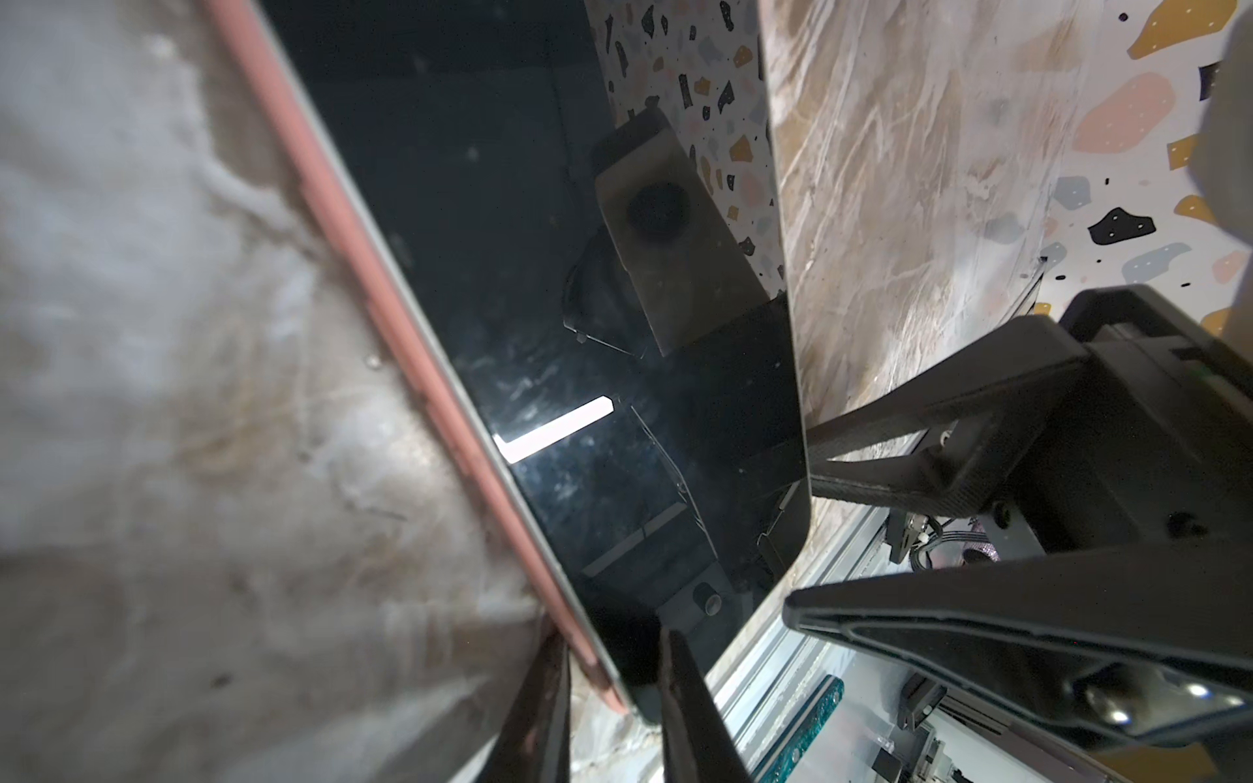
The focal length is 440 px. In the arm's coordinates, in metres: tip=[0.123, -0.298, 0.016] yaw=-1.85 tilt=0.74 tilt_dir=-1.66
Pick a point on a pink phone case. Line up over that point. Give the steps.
Pink phone case: at (380, 285)
Where the gripper would land: (613, 666)
Offset right in the image ≈ -0.033 m
Offset up in the image ≈ 0.075 m
Image right, in the arm's axes = (cos(yaw), sin(yaw)) = (cos(-1.85), sin(-1.85)) = (-0.276, -0.961)
Image up, in the arm's axes = (-sin(yaw), cos(yaw)) = (0.961, -0.276)
Move = offset right · image right + offset up · image up = -0.033 · (-0.276, -0.961) + 0.075 · (0.961, -0.276) = (0.081, 0.011) m
New position = tip + move = (0.123, -0.298) + (0.081, 0.011) = (0.204, -0.287) m
Distance to move = √(0.081² + 0.011²) = 0.082 m
Lined up to begin with (within 0.02 m)? 0.082 ≥ 0.02, so no
